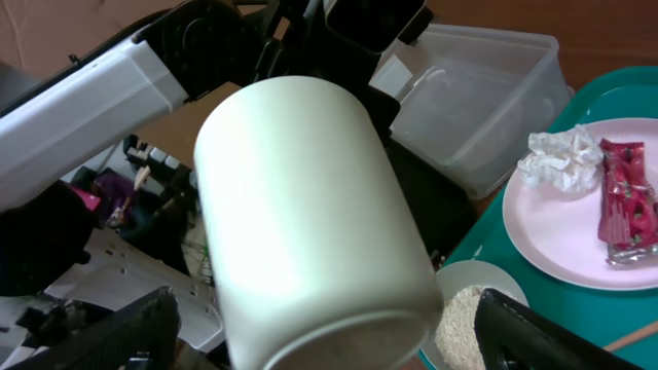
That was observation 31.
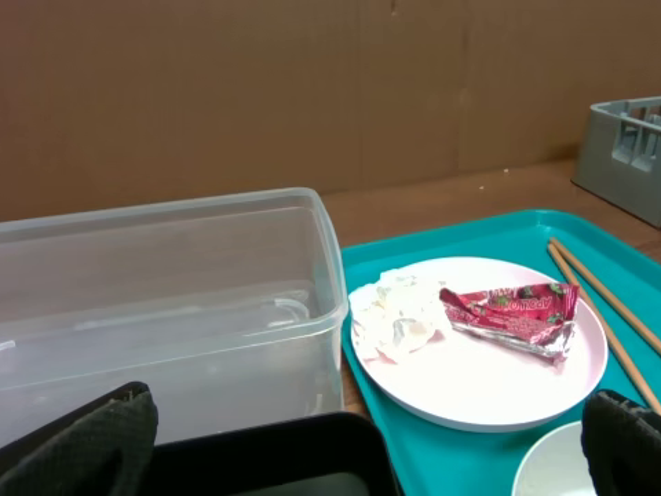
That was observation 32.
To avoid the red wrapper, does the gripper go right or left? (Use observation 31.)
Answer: left
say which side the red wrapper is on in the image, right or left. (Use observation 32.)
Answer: right
